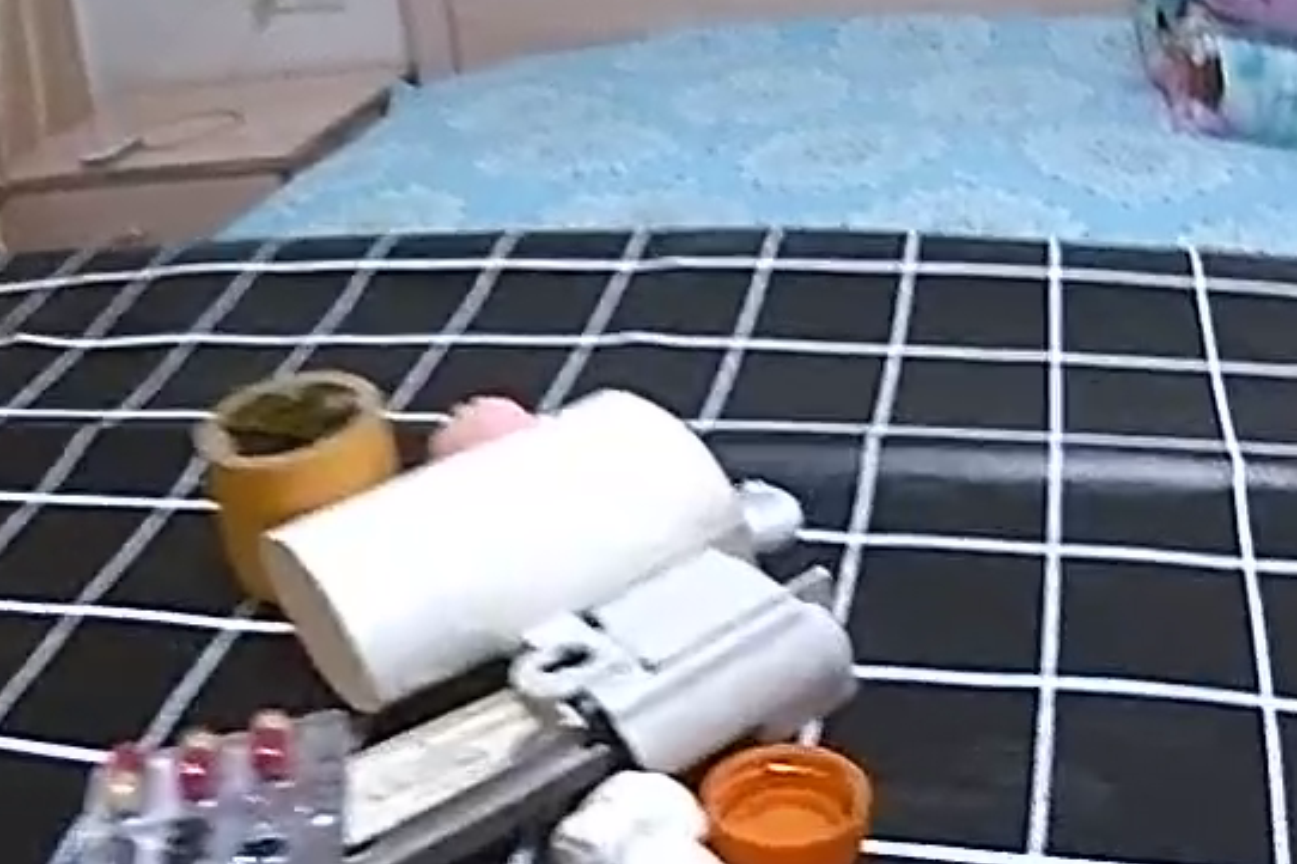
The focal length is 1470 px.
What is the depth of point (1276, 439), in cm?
35.6
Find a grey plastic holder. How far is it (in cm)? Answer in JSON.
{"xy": [697, 647], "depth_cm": 29.0}
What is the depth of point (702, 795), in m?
0.27
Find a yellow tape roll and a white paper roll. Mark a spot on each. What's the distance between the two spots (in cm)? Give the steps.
Yellow tape roll: pixel (297, 465), depth ≈ 33.9 cm
White paper roll: pixel (498, 537), depth ≈ 32.0 cm
Difference in the image plane ≈ 5.1 cm
Depth difference = 33.9 - 32.0 = 1.9 cm
Distance = √(difference in the image plane² + depth difference²) = √(5.1² + 1.9²) = 5.4 cm
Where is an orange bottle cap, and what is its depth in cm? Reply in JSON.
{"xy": [788, 814], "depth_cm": 27.0}
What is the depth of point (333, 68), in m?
2.10
